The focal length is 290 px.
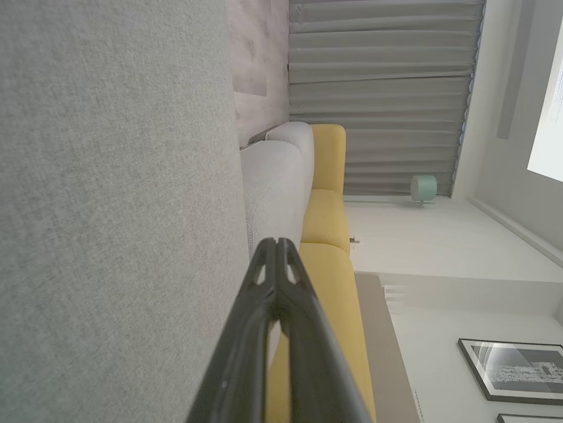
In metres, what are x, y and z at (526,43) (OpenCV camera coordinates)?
(2.186, -1.500, 2.568)

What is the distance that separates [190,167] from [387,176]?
3.572m

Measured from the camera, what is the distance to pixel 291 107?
3387 mm

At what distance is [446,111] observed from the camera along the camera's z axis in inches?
124.94

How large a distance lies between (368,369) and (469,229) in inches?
87.25

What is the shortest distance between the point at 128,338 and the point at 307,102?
3.475 metres

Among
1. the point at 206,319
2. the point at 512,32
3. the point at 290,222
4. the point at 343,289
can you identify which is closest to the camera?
the point at 206,319

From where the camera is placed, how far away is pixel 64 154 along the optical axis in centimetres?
11.7

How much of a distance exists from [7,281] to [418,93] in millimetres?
3675

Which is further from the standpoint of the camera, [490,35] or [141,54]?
[490,35]

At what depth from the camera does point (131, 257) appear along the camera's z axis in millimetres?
156

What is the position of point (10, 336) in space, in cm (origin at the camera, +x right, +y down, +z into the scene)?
(-9.8, 4.5, 9.6)

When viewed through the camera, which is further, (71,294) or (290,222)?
(290,222)

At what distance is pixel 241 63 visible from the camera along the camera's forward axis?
153.8cm

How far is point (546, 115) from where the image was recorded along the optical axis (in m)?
2.258

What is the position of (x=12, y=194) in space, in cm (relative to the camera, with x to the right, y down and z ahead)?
(-9.6, -0.6, 9.7)

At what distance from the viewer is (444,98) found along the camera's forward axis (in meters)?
3.134

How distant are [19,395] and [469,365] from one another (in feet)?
6.494

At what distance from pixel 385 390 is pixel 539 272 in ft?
5.394

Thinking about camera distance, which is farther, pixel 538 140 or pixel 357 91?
pixel 357 91

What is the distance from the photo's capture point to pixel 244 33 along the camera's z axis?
158.6 cm

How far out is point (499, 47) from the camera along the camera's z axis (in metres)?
2.802

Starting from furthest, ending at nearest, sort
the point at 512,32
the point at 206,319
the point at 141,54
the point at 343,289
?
the point at 512,32
the point at 343,289
the point at 206,319
the point at 141,54
